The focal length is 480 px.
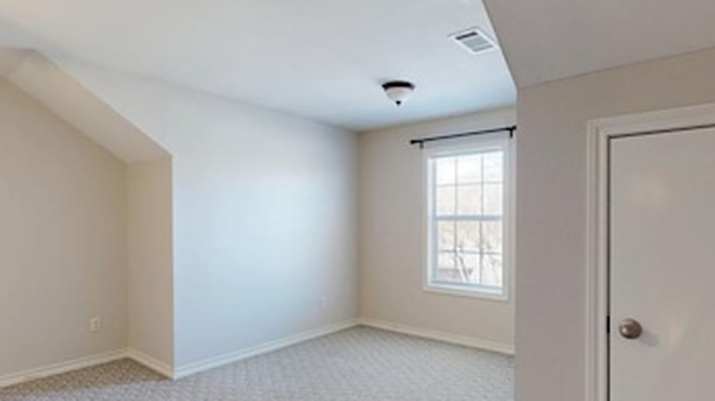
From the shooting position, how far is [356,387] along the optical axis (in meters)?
3.57

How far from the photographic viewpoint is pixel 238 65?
3.39 meters

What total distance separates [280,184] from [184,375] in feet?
6.19

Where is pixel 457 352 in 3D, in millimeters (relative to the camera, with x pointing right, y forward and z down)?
(956, 4403, 1437)

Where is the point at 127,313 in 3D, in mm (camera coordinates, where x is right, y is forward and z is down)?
(-2068, 4419, 1038)

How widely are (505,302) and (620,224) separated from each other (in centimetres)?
305

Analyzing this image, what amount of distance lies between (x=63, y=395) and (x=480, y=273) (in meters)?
3.65

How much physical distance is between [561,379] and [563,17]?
1.24m

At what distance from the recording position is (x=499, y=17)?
1611 mm

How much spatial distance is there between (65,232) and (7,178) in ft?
1.87

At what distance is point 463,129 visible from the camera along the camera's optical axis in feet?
15.6

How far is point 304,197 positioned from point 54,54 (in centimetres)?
242

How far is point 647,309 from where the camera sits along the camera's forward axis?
59.3 inches

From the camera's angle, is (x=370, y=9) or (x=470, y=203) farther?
(x=470, y=203)

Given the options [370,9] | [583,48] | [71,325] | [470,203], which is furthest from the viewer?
[470,203]

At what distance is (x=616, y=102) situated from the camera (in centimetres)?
159

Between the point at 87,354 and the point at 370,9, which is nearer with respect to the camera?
the point at 370,9

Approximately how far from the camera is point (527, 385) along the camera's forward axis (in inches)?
70.1

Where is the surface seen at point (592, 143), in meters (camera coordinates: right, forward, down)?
(0.81, 1.63, -0.19)

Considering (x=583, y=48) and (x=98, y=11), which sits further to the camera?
(x=98, y=11)

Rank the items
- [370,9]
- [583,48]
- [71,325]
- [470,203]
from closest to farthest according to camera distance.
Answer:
[583,48] → [370,9] → [71,325] → [470,203]

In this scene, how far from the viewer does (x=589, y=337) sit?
161 centimetres

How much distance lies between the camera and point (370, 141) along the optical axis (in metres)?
5.53
